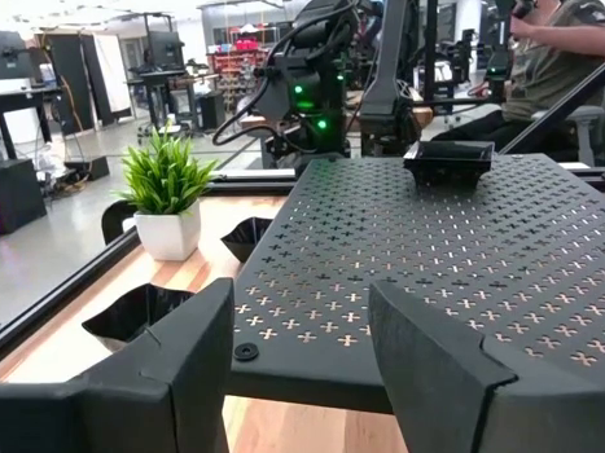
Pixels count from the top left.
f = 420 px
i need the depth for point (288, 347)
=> approx. 17.9 centimeters
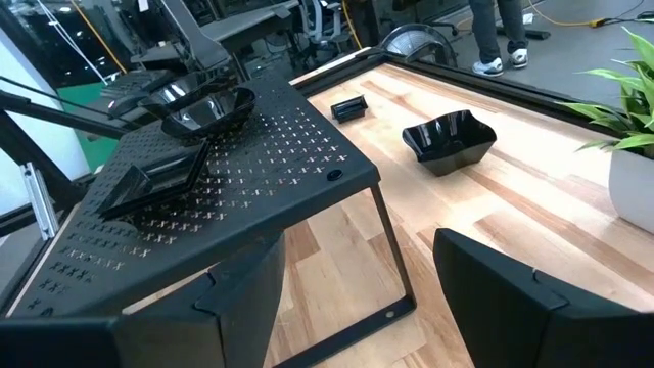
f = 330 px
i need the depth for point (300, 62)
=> approx. 379.2 centimeters
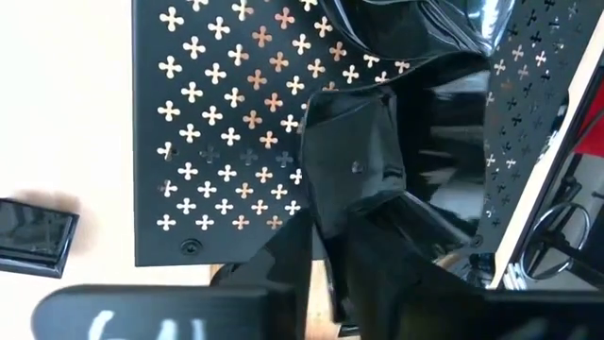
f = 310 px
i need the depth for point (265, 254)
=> approx. 7.1 centimeters
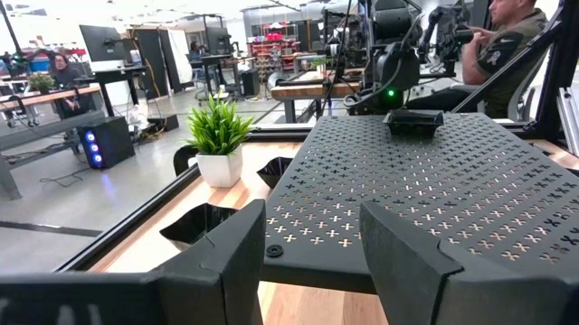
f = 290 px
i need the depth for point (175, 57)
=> approx. 463.0 centimeters
